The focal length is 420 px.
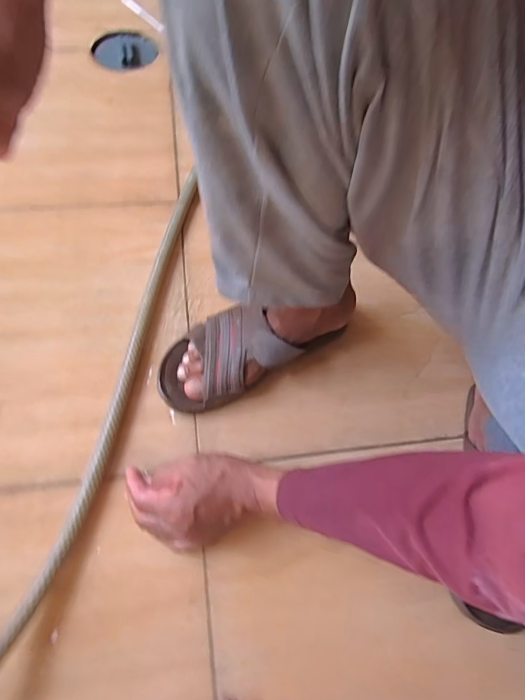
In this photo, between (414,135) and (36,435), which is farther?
(36,435)

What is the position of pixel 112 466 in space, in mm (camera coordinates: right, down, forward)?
(-172, 127, 478)

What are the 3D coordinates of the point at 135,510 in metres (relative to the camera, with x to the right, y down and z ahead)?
(-0.128, 0.154, 0.425)

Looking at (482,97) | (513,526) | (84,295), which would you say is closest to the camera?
(482,97)

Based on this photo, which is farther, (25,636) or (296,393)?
(296,393)

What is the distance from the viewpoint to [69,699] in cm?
40.5

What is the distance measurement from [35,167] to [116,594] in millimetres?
605

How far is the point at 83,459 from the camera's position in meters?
0.478

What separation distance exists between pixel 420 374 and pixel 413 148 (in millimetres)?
396

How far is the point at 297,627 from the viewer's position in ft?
1.463

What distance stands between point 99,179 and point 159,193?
99 millimetres

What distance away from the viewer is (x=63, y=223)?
1.909 feet

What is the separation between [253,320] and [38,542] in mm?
328

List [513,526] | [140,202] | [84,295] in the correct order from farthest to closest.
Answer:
[140,202], [84,295], [513,526]

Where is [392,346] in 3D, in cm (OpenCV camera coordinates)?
(17.2, -1.1, 58.2)

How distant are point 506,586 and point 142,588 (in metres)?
0.334

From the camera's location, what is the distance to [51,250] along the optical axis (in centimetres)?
56.2

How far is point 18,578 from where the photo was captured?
0.424 metres

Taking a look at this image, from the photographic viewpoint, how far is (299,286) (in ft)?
1.333

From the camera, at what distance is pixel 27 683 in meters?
0.401

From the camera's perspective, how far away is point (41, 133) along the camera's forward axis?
2.100ft

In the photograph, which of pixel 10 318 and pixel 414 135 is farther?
pixel 10 318

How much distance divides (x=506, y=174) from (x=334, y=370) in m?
0.348
